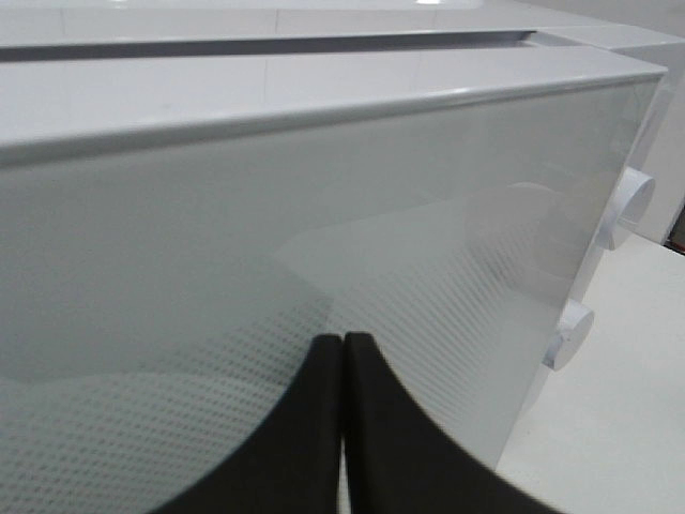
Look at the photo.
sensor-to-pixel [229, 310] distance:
3.9 in
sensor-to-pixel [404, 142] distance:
4.2 in
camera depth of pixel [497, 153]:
5.1 in
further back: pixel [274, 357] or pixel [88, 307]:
pixel [274, 357]
